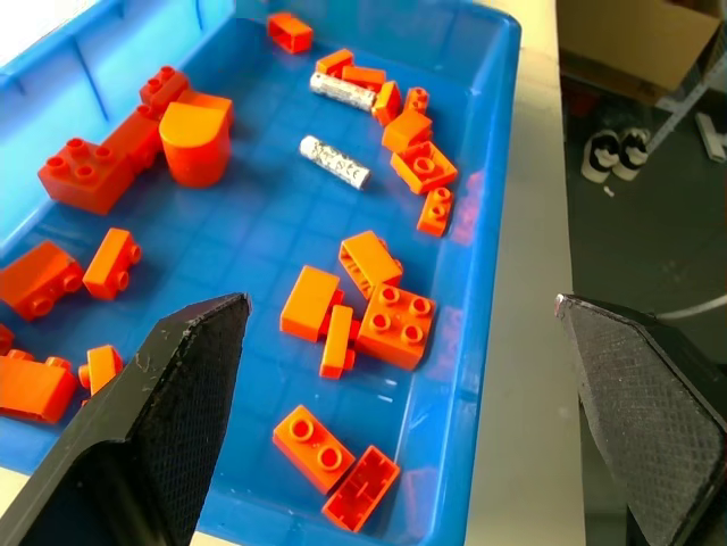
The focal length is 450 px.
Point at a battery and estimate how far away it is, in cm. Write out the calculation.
Pixel: (319, 152)
Opposite edges: (301, 142), (366, 181)
Size in the image = sqrt((366 - 301)^2 + (181 - 142)^2) = 76 px
Real size ≈ 4.5 cm
Distance = focal length * real size / size in the image = 450 * 4.5 / 76 = 26.6 cm
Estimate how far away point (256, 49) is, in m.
0.321
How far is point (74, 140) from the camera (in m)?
0.218
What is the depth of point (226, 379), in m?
0.085
